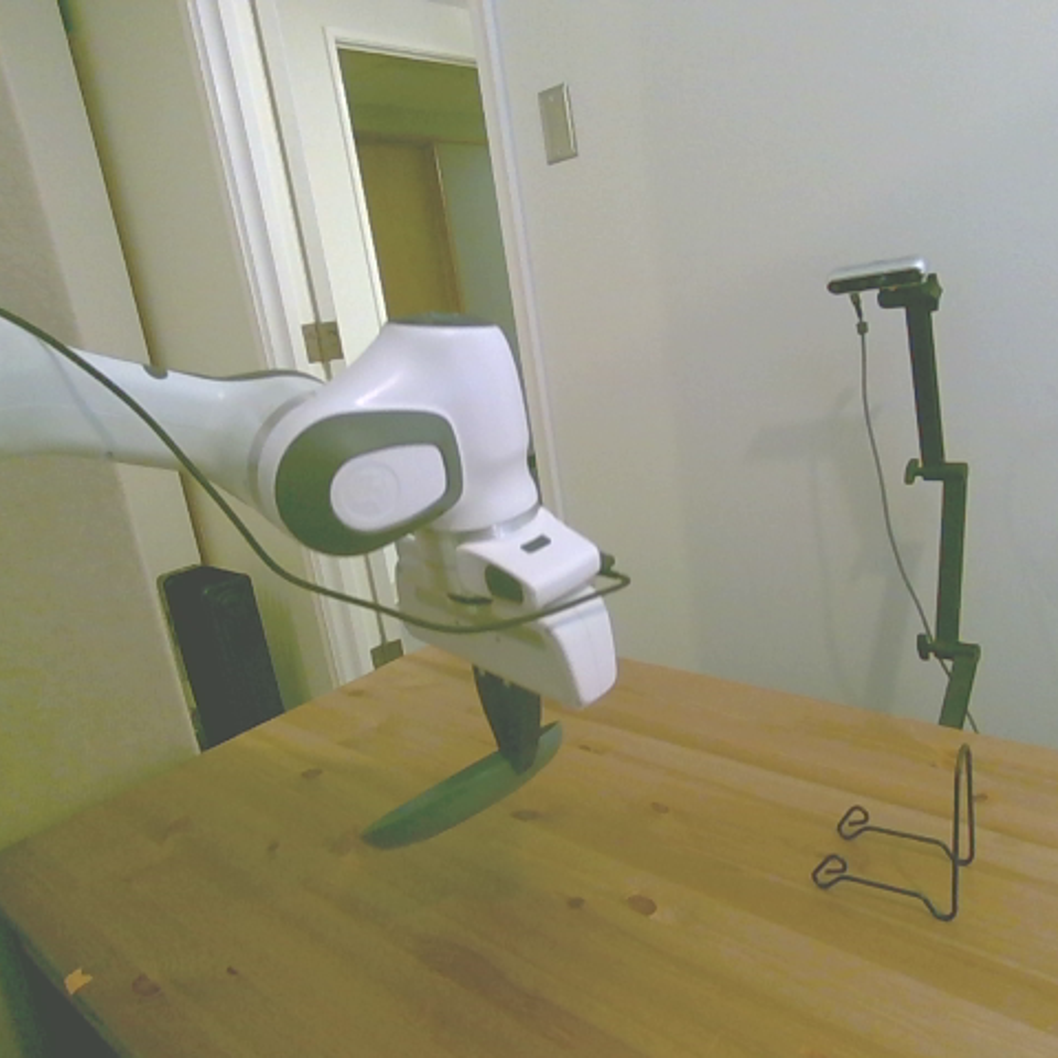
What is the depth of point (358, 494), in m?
0.484
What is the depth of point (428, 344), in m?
0.512
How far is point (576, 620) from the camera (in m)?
0.555
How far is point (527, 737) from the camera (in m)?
0.658
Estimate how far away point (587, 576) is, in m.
0.561
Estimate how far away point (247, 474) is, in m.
0.521
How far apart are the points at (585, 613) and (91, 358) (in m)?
0.326
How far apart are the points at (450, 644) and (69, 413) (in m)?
0.293
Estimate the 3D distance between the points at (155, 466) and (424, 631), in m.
0.229
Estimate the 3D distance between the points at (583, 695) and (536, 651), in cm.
4.4
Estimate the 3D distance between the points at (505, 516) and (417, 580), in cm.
12.8
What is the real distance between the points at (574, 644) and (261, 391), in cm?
25.9
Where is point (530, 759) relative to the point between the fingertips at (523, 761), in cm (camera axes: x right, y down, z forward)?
0.6, -0.5, -1.1
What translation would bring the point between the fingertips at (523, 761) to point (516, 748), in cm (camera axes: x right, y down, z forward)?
-0.3, -1.6, -2.3
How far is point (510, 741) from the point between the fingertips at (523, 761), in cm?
3.0
